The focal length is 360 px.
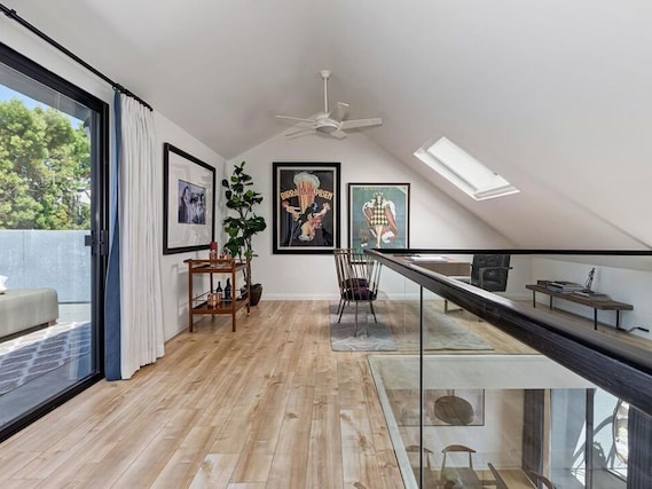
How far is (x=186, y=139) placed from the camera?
14.4 feet

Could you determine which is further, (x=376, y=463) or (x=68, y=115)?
(x=68, y=115)

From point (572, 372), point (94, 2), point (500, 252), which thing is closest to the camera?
point (572, 372)

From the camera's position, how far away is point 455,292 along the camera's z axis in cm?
100

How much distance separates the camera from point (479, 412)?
5.11 ft

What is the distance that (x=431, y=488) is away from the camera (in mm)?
1398

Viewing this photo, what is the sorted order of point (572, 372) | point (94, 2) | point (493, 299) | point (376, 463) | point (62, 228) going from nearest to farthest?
point (572, 372), point (493, 299), point (376, 463), point (94, 2), point (62, 228)

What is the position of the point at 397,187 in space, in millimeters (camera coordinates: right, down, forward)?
(1229, -985, 6099)

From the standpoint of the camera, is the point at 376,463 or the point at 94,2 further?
the point at 94,2

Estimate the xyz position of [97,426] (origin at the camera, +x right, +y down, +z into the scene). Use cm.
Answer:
(-134, 107, 217)

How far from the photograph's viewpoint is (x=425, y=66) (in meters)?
2.83

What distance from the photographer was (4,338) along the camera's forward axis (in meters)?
2.14

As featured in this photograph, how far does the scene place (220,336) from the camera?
4023 millimetres

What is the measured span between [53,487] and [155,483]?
0.44m

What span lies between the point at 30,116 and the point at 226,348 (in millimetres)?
2383

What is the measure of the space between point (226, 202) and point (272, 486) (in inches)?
194

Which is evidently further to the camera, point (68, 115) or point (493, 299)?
point (68, 115)

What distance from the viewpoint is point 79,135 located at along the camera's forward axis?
2.73m

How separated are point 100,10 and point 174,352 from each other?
2754mm

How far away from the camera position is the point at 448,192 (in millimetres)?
5890

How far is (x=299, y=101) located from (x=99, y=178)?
9.59 feet

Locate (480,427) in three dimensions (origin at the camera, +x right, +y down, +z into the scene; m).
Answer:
(0.66, 0.78, 1.49)

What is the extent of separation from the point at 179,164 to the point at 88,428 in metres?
2.88
